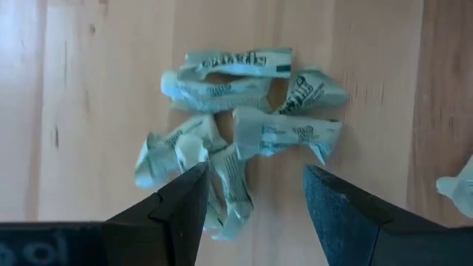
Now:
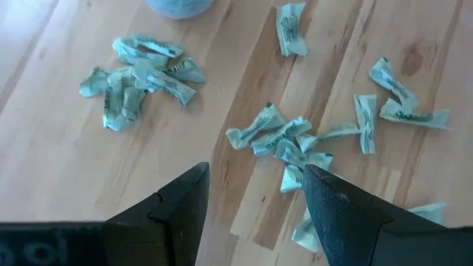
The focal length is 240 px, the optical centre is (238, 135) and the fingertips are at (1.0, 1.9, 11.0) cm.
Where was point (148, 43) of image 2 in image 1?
[228, 66]
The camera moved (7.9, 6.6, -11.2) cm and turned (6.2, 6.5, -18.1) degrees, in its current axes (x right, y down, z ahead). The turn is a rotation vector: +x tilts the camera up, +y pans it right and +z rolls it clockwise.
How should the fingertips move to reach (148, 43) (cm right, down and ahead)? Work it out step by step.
Same point in image 1: (228, 66)
Lens distortion: small
With the camera's turn undone = (228, 66) rotated by (-6.2, -6.5, 18.1) degrees = (219, 89)
Disparity in x = 219 - 148 = 71 px
Pixels from centre = 219 - 238 = -19 px
Depth = (focal length × move right - pixels from centre × move ahead) / disparity = (240 × 7.9 - (-19) × (-11.2)) / 71 = (1896 - 212.8) / 71 = 1683.2 / 71 = 23.7 cm
Right of the camera = (x - centre x) × depth / focal length = (148 - 238) × 23.7 / 240 = -8.9 cm
Down from the camera = (y - centre y) × depth / focal length = (43 - 135) × 23.7 / 240 = -9.1 cm
Offset = (right, down, depth) - fingertips = (-8.9, -9.1, 23.7) - (1.0, 1.9, 11.0) = (-9.9, -11.0, 12.7) cm
If I closed now, would that point be between the fingertips? no
